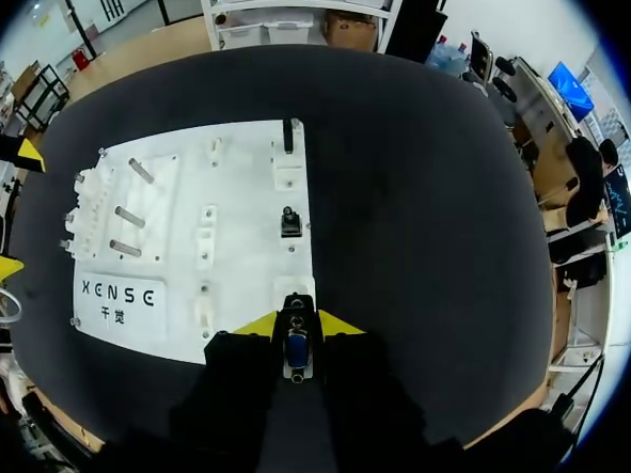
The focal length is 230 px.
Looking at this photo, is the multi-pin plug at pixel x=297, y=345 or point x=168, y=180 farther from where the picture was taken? point x=168, y=180
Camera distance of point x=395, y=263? 209 millimeters
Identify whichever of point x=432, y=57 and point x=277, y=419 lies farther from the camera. point x=432, y=57
